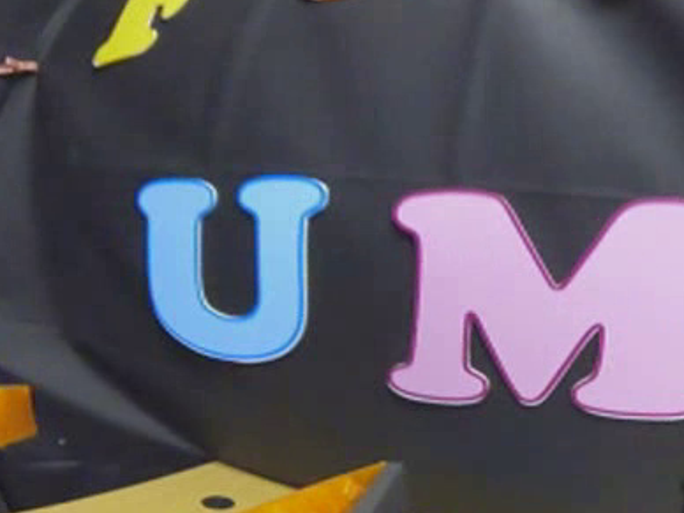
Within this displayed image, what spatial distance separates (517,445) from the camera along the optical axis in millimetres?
612

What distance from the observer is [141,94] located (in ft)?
2.58

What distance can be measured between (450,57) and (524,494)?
606 millimetres

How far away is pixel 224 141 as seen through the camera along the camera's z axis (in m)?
0.74

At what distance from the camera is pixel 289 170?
704 mm

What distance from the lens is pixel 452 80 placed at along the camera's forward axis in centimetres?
59.3

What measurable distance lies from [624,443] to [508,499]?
183mm

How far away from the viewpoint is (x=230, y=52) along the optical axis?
0.74 m

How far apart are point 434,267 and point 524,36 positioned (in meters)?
0.30

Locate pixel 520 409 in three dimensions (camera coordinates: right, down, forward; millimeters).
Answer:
(195, 201, 598)

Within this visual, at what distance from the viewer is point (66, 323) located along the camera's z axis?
927 millimetres

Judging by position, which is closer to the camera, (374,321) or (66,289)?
(374,321)

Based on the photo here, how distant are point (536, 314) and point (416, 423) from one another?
9.08 inches

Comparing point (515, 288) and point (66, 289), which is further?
point (66, 289)

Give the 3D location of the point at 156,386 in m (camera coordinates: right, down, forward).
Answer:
(-0.311, 0.227, 0.856)

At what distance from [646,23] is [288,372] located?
0.64 meters

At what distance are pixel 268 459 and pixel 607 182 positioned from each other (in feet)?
2.10

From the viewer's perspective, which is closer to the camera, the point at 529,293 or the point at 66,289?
the point at 529,293

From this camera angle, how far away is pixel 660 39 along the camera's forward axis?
18.14 inches

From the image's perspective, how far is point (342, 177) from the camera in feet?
2.20

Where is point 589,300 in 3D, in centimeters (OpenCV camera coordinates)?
(24.9, 5.3, 52.8)
